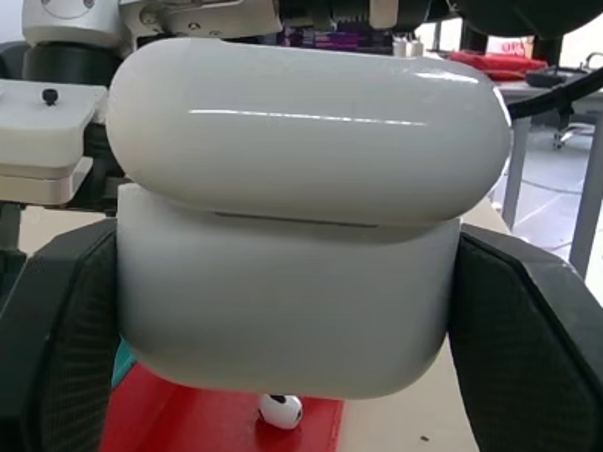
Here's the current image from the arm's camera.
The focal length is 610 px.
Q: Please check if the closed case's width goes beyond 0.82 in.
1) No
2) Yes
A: 2)
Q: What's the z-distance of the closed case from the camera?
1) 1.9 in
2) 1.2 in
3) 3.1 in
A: 3)
